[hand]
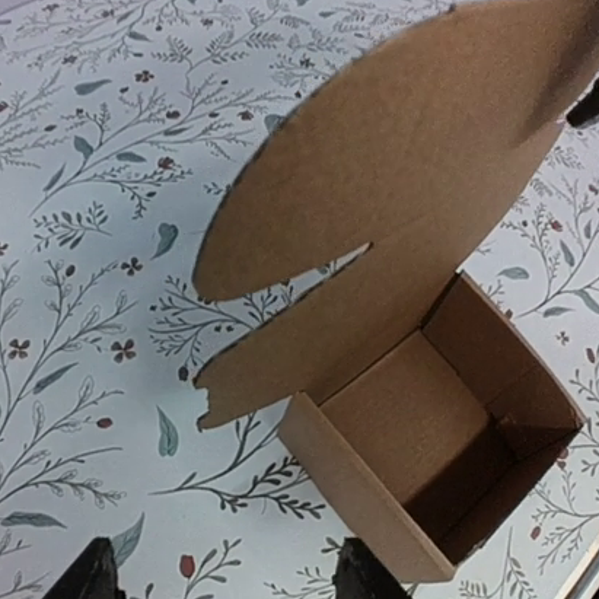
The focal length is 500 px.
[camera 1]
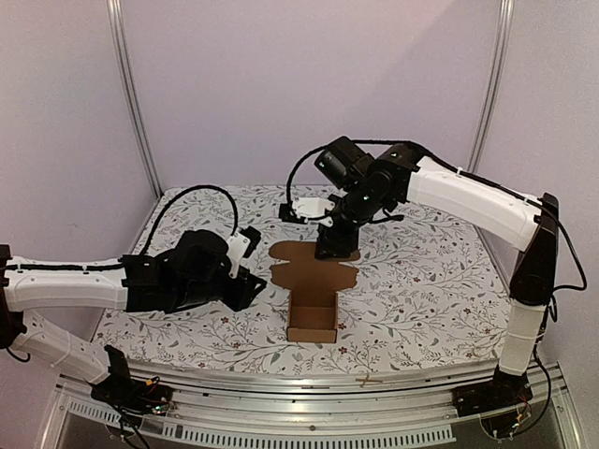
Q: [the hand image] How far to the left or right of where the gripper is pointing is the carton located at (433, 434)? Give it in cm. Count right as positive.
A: +11.1
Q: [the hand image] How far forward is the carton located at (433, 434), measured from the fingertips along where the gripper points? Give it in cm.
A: 13.3
